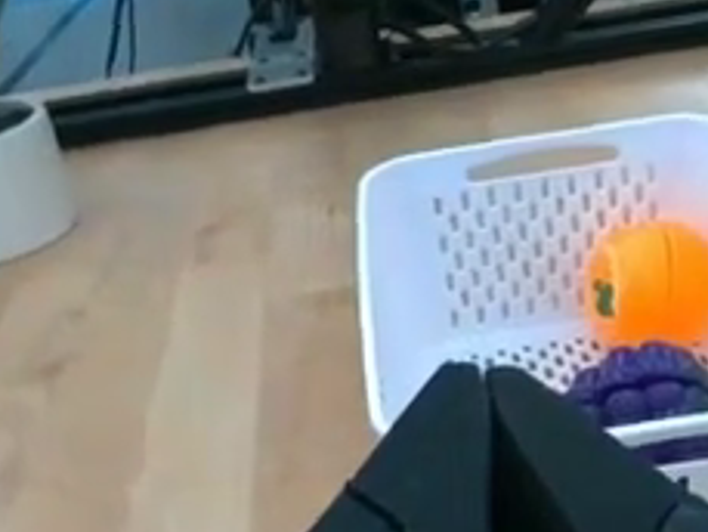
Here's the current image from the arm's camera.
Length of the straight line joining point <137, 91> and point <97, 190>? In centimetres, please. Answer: 14.9 cm
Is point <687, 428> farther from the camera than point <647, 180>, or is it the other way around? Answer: point <647, 180>
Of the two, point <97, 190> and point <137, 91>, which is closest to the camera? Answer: point <97, 190>
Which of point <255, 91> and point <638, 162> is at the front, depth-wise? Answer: point <638, 162>
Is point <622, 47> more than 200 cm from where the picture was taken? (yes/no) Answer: no
